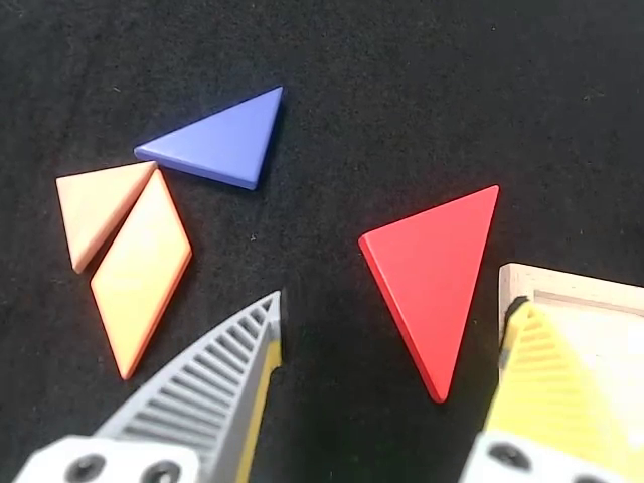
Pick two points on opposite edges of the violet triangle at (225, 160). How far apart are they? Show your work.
Actual span ~ 3.3 cm
Opposite edges: (207, 116), (236, 186)
Apparent span = sqrt((236 - 207)**2 + (186 - 116)**2) = 76 px
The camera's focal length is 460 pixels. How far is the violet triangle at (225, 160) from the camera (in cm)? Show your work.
Depth = focal length * actual span / apparent span = 460 * 3.3 / 76 = 20.0 cm
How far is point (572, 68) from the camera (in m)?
0.246
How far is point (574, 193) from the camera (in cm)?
21.7
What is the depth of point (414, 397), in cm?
17.0
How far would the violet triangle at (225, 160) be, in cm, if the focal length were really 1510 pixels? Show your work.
Depth = focal length * actual span / apparent span = 1510 * 3.3 / 76 = 65.6 cm
